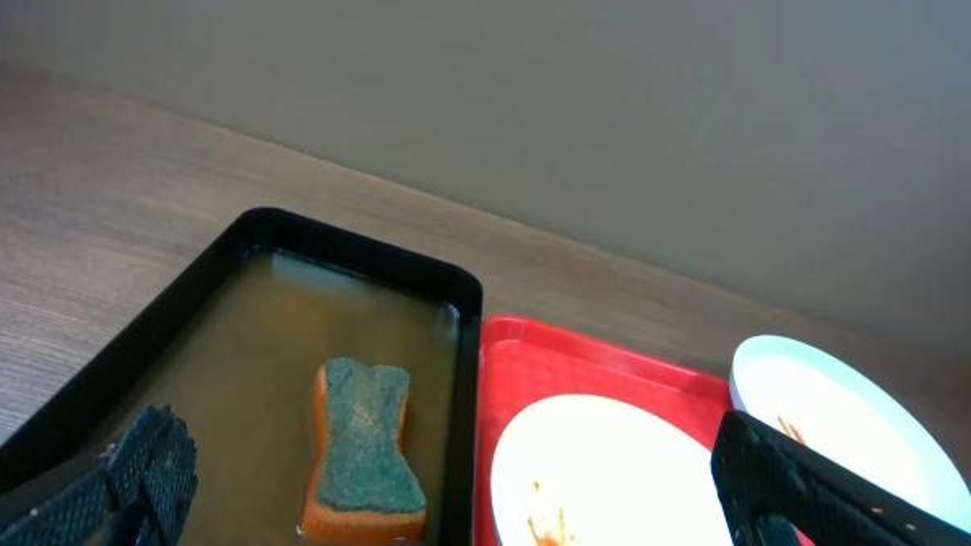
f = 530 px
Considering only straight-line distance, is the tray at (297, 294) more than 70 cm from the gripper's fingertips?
No.

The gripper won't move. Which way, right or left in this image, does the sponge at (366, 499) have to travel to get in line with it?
Right.

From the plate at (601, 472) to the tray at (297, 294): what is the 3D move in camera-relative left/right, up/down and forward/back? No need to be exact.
Left 20 cm; up 11 cm; forward 5 cm.

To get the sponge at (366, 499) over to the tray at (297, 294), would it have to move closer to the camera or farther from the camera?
Farther.

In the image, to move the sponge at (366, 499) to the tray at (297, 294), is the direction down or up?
Up.

